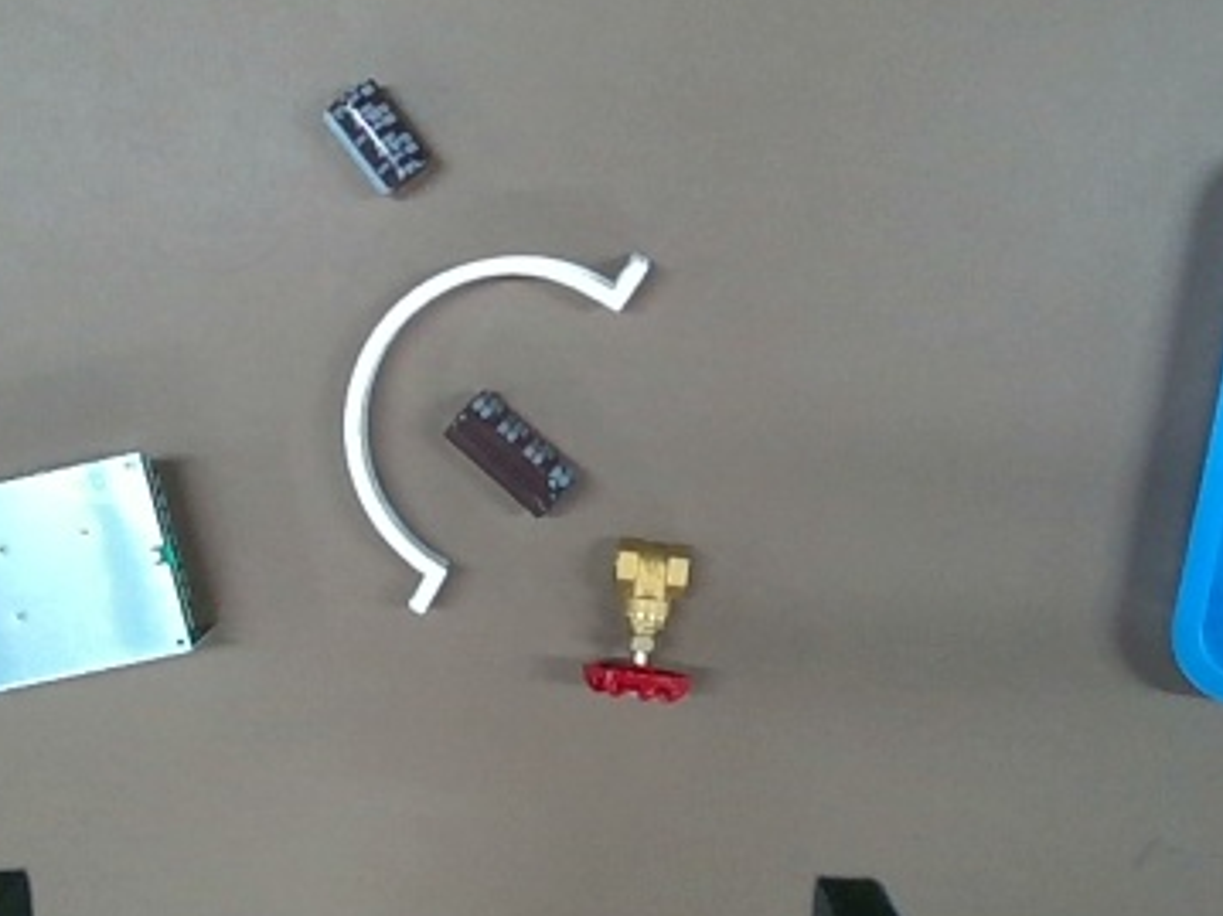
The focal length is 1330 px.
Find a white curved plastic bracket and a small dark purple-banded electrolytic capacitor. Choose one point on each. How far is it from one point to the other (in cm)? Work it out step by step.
White curved plastic bracket: pixel (611, 291), depth ≈ 60.9 cm
Small dark purple-banded electrolytic capacitor: pixel (488, 434), depth ≈ 62.3 cm
Offset in the image plane ≈ 8.7 cm
Depth offset = 62.3 - 60.9 = 1.4 cm
Straight-line distance = √(offset in the image plane² + depth offset²) = √(8.7² + 1.4²) = 8.8 cm
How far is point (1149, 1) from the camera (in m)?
0.60
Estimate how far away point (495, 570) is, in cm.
65.4
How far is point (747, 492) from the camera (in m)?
0.64
